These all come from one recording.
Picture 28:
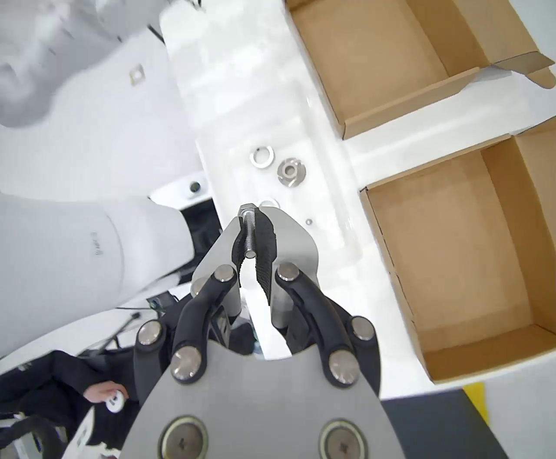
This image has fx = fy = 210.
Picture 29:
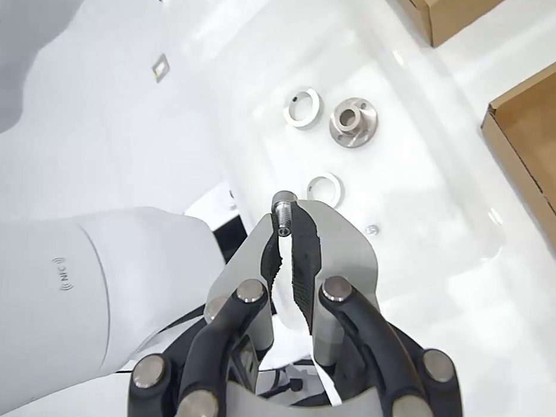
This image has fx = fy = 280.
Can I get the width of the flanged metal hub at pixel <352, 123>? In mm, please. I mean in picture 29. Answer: 58
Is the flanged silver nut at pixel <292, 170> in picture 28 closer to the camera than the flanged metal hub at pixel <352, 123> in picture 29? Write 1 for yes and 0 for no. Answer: 0
